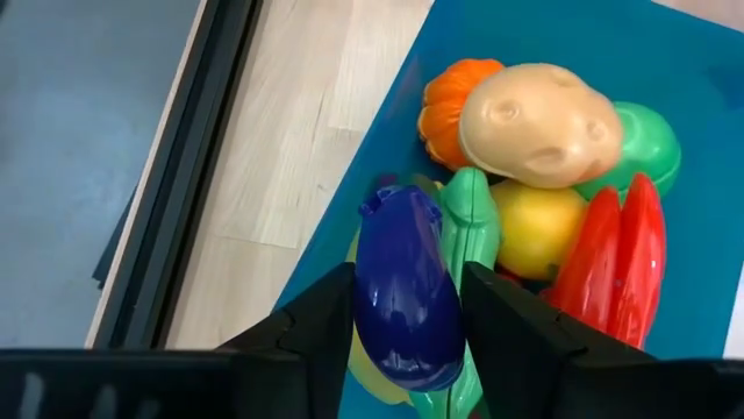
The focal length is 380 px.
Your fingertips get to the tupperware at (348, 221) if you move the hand 0.02 m to the left, 0.01 m up and 0.02 m forward.
